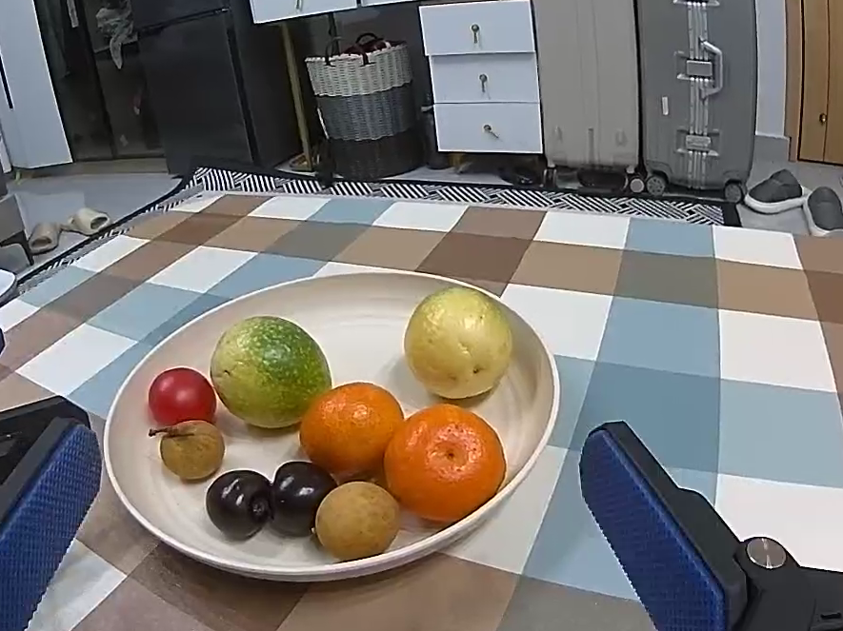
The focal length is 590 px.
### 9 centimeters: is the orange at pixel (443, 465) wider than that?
No.

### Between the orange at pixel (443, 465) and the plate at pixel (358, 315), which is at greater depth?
The plate.

